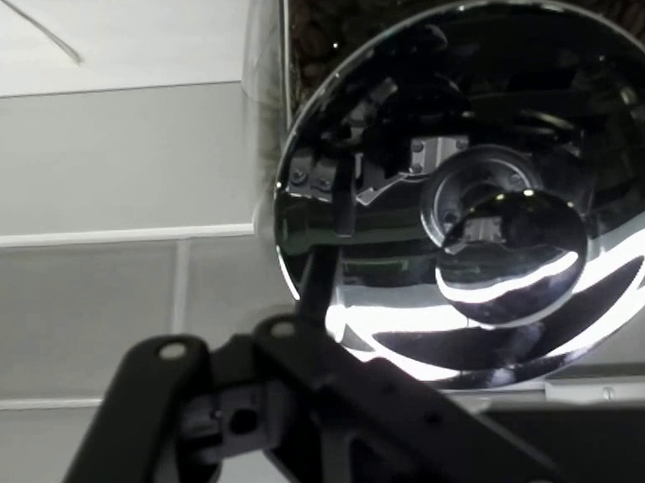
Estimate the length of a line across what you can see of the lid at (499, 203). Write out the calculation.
Real span ≈ 11.4 cm
Edges: (359, 49), (614, 329)
Span in the image = √((614 − 359)² + (329 − 49)²) = 379 px
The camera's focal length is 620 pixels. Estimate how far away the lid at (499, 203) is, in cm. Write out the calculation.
Distance = focal length × real span ÷ span in the image = 620 × 11.4 ÷ 379 = 18.6 cm
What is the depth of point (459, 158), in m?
0.177
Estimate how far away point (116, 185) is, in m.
0.403
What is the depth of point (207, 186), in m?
0.400
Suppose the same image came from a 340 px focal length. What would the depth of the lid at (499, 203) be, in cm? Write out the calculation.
Distance = focal length × real span ÷ span in the image = 340 × 11.4 ÷ 379 = 10.2 cm
